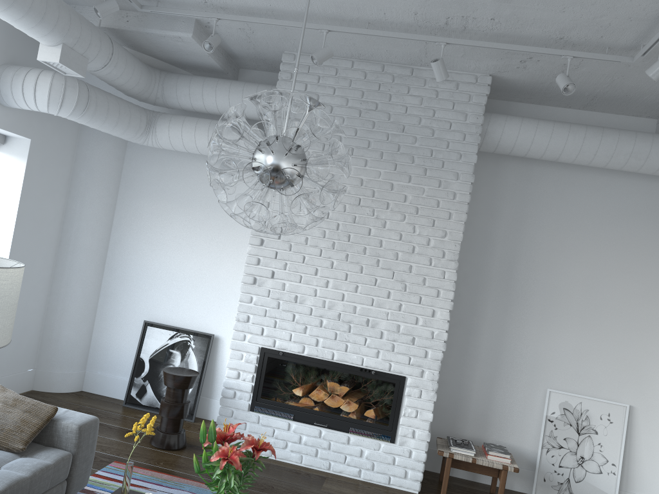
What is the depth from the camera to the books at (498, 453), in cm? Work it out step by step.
Edges: (482, 448), (511, 455)
Actual size across the line of sight ≈ 23.0 cm
Apparent size = √((511 - 482)² + (455 - 448)²) = 30 px
Focal length ≈ 570 px
Distance from the camera = focal length · actual size / apparent size = 570 · 23.0 / 30 = 437.0 cm
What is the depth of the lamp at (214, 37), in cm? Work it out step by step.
Edges: (217, 20), (203, 49)
Actual size across the line of sight ≈ 22.8 cm
Apparent size = √((217 - 203)² + (49 - 20)²) = 32 px
Distance from the camera = focal length · actual size / apparent size = 570 · 22.8 / 32 = 406.1 cm
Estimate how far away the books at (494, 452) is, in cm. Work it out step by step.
Edges: (482, 449), (511, 454)
Actual size across the line of sight ≈ 22.4 cm
Apparent size = √((511 - 482)² + (454 - 449)²) = 29 px
Distance from the camera = focal length · actual size / apparent size = 570 · 22.4 / 29 = 440.3 cm
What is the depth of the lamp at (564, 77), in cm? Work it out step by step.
Edges: (567, 56), (571, 94)
Actual size across the line of sight ≈ 23.8 cm
Apparent size = √((571 - 567)² + (94 - 56)²) = 38 px
Distance from the camera = focal length · actual size / apparent size = 570 · 23.8 / 38 = 357.0 cm
